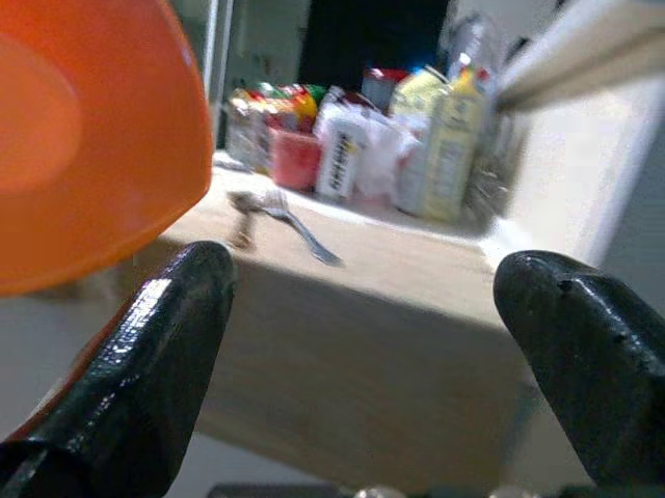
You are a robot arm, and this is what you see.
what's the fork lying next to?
it's lying next to a spoon on the pale surface.
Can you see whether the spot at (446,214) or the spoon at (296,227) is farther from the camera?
the spot at (446,214)
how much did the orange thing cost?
can't tell, a photo doesn't show what it cost.
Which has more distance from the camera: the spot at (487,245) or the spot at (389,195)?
the spot at (389,195)
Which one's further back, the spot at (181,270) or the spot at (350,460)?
the spot at (350,460)
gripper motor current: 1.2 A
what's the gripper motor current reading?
the gripper motor current reads 1.2 A.
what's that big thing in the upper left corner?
it's a smooth, rounded orange object, only partly in view.
